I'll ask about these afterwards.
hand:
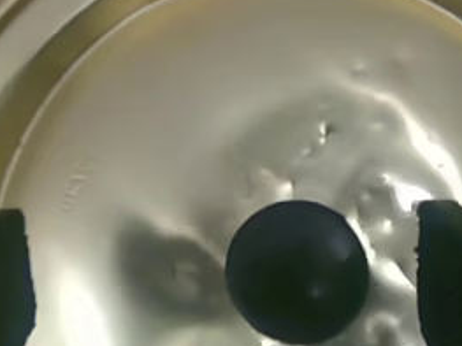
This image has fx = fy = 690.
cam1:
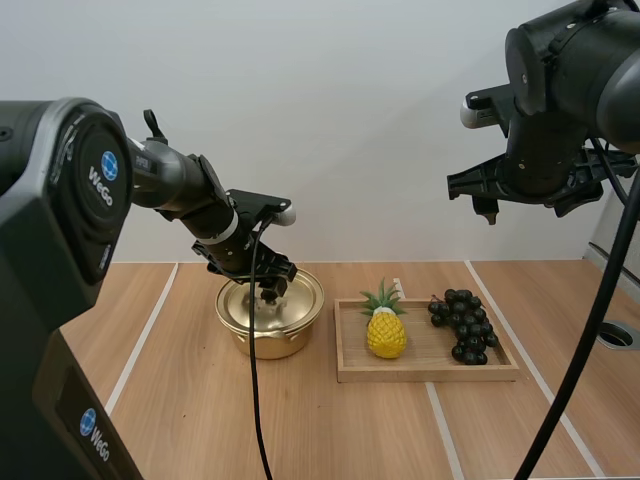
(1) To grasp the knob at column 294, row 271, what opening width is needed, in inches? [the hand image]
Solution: 1.0 inches
